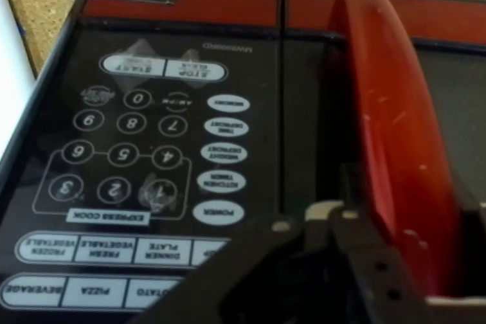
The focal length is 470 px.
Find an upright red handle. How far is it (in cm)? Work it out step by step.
Pixel: (394, 113)
Opposite edges: (361, 145), (439, 130)
Span in the image = sqrt((439 - 361)^2 + (145 - 130)^2) = 79 px
Actual span: about 2.5 cm
Depth = focal length * actual span / span in the image = 470 * 2.5 / 79 = 14.9 cm
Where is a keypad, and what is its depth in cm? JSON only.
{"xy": [125, 154], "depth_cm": 17.1}
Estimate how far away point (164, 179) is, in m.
0.167
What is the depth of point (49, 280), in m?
0.139
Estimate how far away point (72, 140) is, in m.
0.171
